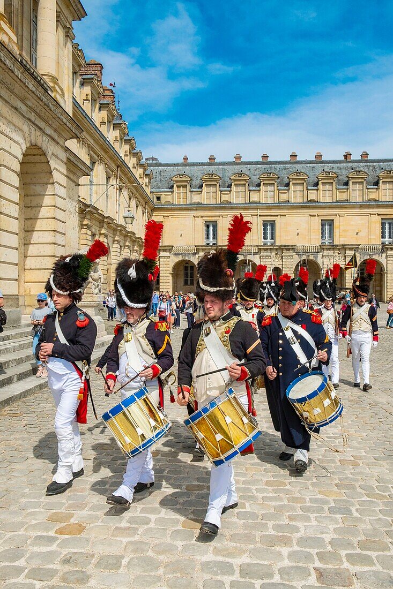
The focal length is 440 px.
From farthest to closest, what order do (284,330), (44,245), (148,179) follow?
(148,179), (44,245), (284,330)

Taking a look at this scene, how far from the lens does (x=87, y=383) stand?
4473 millimetres

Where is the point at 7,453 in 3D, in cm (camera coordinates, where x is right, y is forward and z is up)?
(-210, 490, -177)

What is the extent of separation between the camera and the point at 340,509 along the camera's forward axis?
369 centimetres

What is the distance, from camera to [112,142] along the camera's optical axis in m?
31.1

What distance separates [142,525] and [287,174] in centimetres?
5017

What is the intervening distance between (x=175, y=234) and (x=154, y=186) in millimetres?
6560

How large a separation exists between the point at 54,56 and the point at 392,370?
1276cm

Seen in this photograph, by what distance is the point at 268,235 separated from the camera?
47.9 meters

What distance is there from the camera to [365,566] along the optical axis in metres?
2.89

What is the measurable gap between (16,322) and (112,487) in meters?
7.46

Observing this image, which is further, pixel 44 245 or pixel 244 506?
pixel 44 245

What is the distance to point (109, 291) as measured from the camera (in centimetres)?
2706

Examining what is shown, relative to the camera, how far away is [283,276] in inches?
403

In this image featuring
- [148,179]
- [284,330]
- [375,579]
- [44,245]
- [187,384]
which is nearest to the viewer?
[375,579]

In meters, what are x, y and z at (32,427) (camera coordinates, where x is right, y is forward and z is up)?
(-2.18, 5.87, -1.77)

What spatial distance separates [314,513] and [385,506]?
65 centimetres

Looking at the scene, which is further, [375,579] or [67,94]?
[67,94]

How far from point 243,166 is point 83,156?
100 ft

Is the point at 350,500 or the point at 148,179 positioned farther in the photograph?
the point at 148,179

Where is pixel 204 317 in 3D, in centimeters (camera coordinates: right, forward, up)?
(7, 377, -19)

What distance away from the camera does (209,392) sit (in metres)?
3.48

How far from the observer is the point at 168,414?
6.70 metres
